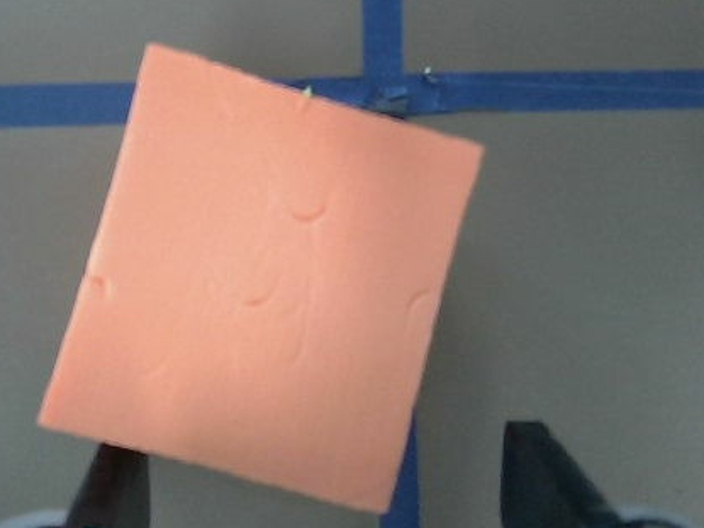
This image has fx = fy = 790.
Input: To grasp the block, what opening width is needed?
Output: Roughly 5.7cm.
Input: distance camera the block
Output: Roughly 13.0cm.
